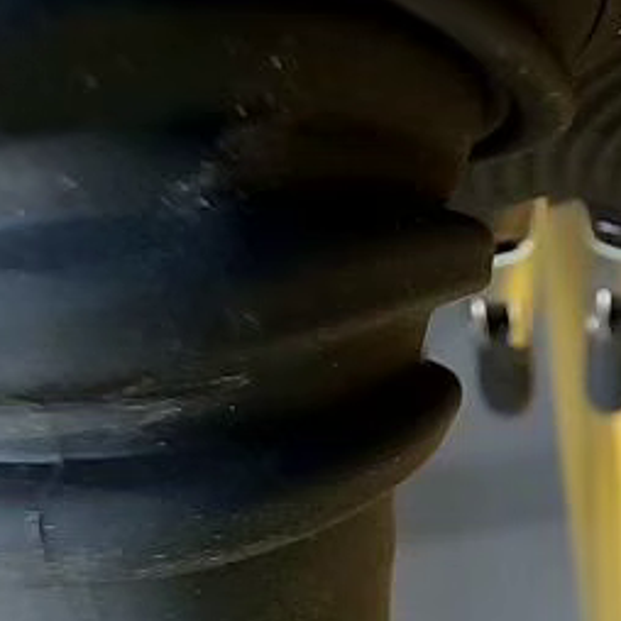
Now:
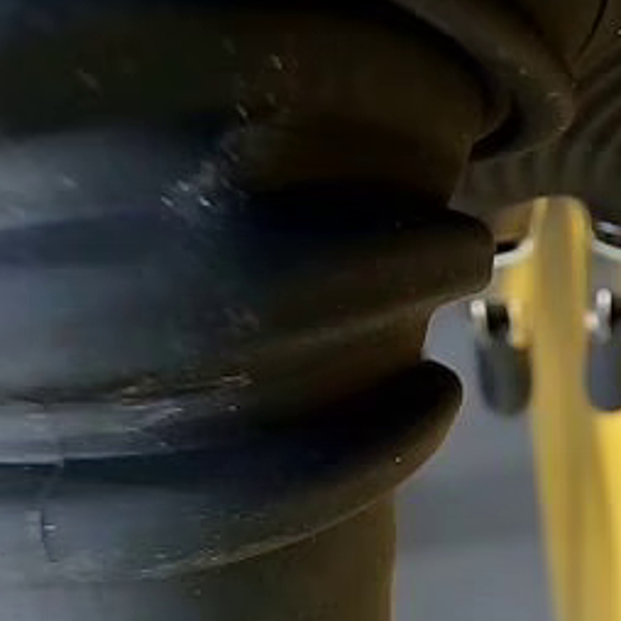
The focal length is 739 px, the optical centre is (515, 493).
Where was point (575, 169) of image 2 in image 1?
on the gripper
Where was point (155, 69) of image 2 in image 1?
on the gripper
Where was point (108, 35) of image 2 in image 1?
on the gripper
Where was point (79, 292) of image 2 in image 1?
on the gripper
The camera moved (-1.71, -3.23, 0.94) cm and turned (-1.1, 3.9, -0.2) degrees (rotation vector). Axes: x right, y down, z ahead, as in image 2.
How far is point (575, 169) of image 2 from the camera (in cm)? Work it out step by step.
Same point in image 1: it moves with the camera, so can't triangulate
Estimated depth ≈ 9.5 cm
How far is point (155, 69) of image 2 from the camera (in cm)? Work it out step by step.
Same point in image 1: it moves with the camera, so can't triangulate
Estimated depth ≈ 4.2 cm
